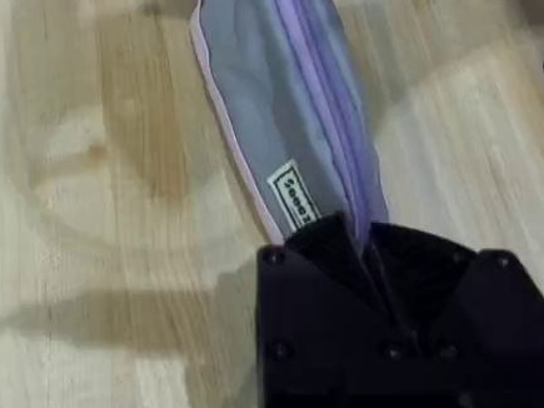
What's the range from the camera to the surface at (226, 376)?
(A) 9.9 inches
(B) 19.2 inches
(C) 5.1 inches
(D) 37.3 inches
(A)

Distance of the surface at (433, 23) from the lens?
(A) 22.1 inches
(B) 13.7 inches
(B)

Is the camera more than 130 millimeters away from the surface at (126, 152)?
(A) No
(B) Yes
(B)

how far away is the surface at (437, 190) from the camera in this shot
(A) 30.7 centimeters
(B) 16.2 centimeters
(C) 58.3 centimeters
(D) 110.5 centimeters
(A)

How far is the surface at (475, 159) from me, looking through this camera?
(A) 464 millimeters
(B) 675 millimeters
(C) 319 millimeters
(C)

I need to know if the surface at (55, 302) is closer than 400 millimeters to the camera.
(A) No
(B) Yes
(B)

